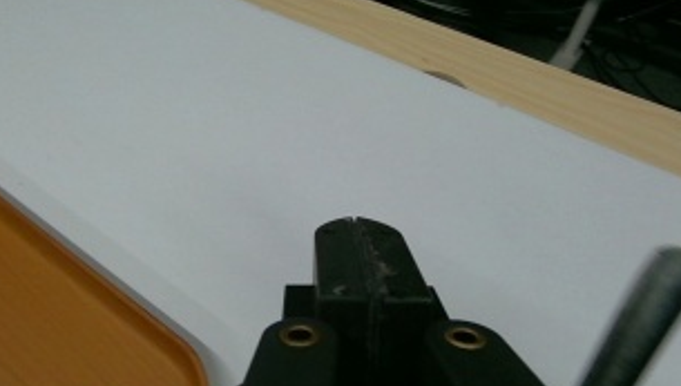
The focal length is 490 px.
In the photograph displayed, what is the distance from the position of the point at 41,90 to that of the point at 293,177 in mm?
189

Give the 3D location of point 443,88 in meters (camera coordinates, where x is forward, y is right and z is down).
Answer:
(0.334, 0.068, -0.070)

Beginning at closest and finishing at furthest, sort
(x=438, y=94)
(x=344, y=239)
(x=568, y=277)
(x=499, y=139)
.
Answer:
(x=344, y=239) < (x=568, y=277) < (x=499, y=139) < (x=438, y=94)

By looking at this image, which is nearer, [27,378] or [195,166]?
[27,378]

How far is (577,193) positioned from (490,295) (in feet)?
0.296

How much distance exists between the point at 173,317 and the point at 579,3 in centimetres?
184.3

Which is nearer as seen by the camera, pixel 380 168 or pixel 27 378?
pixel 27 378

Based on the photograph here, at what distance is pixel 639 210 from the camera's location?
274 millimetres

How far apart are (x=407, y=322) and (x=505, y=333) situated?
16.3cm

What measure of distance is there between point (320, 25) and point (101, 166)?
22.4cm

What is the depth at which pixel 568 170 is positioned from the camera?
29.0 cm

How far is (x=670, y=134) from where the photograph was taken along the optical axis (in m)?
0.347

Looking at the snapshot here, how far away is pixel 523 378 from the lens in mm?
61

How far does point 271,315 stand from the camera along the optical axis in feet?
0.715

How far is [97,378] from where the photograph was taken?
19.1cm

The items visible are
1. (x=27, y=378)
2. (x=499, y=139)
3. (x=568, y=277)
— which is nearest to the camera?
(x=27, y=378)

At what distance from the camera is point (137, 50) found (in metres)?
0.347

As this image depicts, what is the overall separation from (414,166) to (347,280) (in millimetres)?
207

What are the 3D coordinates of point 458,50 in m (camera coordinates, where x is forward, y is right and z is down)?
(0.399, 0.093, -0.113)

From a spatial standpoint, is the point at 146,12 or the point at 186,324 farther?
the point at 146,12

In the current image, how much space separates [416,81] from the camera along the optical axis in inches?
13.28

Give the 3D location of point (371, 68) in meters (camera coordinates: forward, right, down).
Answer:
(0.344, 0.021, -0.086)

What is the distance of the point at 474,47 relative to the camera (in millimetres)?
404
